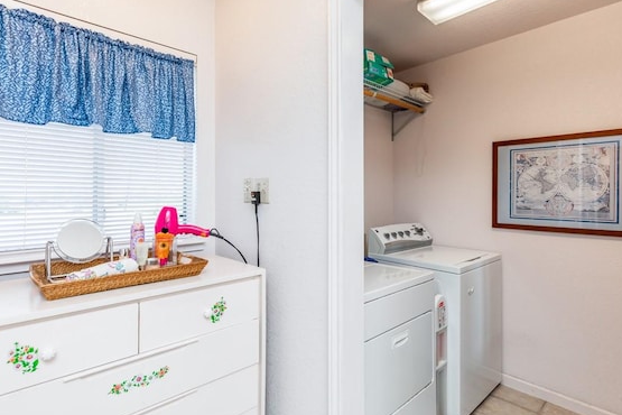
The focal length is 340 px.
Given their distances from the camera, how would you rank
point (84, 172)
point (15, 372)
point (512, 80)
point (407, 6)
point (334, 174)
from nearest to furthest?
point (15, 372)
point (334, 174)
point (84, 172)
point (407, 6)
point (512, 80)

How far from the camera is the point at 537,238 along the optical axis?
2.32 metres

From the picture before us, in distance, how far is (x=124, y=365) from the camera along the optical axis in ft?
3.50

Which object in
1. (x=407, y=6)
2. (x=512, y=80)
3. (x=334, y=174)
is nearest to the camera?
(x=334, y=174)

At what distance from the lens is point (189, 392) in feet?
3.98

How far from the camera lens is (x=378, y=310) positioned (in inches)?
58.9

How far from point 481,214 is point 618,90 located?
1059 mm

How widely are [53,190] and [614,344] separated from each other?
3140 millimetres

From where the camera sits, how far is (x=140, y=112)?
1671 mm

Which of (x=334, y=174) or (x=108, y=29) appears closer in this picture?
(x=334, y=174)

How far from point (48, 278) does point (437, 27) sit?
252 centimetres

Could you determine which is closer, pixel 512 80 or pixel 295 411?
pixel 295 411

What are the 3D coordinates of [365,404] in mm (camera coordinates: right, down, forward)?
(231, 833, 1418)

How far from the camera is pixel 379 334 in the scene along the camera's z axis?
4.91ft

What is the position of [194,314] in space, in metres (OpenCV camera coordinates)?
(-0.43, 0.40, 1.23)

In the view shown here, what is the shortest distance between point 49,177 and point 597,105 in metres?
3.00

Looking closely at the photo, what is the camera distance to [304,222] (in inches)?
55.8

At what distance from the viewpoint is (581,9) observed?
82.0 inches

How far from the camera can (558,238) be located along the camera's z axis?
7.35ft

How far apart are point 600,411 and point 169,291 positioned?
2610mm

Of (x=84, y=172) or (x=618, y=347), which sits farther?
(x=618, y=347)

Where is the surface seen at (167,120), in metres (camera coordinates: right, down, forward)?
(-0.76, -0.46, 1.76)

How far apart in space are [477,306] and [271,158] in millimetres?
1617
